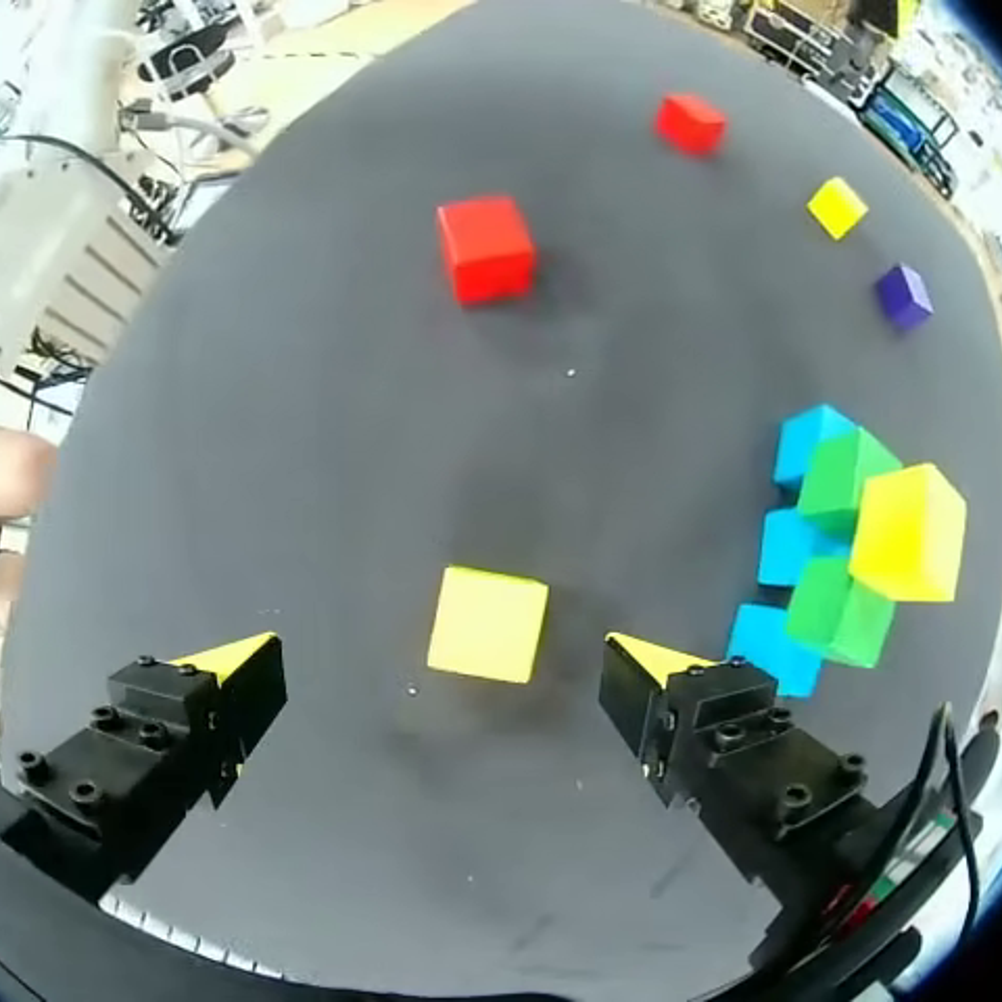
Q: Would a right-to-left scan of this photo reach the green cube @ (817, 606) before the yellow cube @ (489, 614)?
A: Yes
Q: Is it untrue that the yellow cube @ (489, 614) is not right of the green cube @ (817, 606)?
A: No
